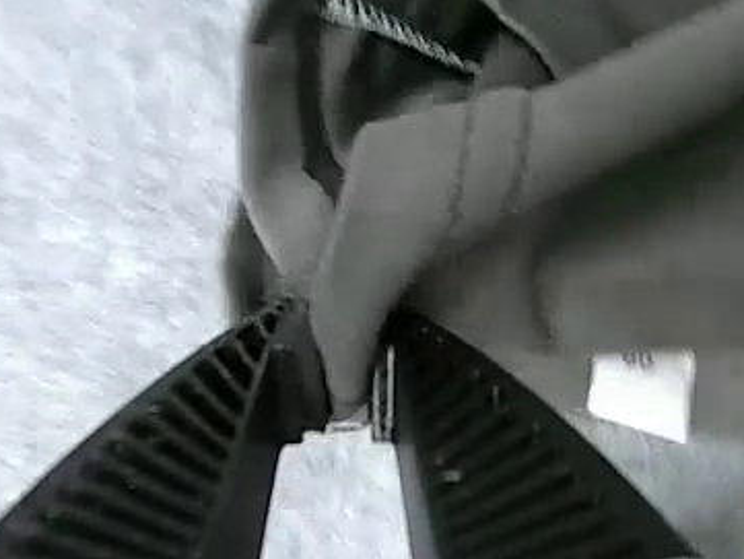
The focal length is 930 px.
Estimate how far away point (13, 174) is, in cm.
25.3
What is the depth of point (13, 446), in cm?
28.2
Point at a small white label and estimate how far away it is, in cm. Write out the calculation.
Position in the image: (639, 392)
Edge pixels: (587, 387), (692, 398)
Size in the image = sqrt((692 - 587)**2 + (398 - 387)**2) = 106 px
True size ~ 2.3 cm
Distance from the camera = focal length * true size / size in the image = 930 * 2.3 / 106 = 20.2 cm
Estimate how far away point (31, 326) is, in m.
0.268
